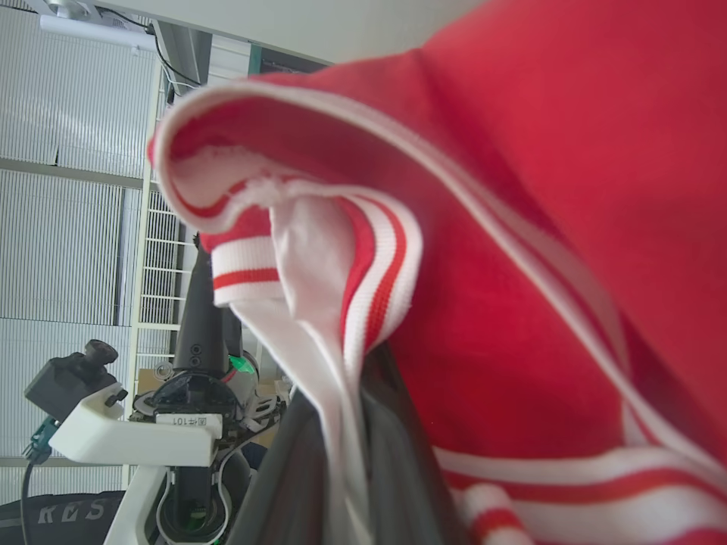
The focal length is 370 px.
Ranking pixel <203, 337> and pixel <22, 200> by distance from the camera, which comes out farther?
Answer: The more distant is pixel <22, 200>.
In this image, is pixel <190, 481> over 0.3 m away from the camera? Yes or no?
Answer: no
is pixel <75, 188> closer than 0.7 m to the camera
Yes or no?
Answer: no
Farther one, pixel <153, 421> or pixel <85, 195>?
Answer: Pixel <85, 195> sits farther back.
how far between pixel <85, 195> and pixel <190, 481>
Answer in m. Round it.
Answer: That's roughly 1.76 m.
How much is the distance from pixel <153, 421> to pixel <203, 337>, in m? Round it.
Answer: Approximately 0.05 m.
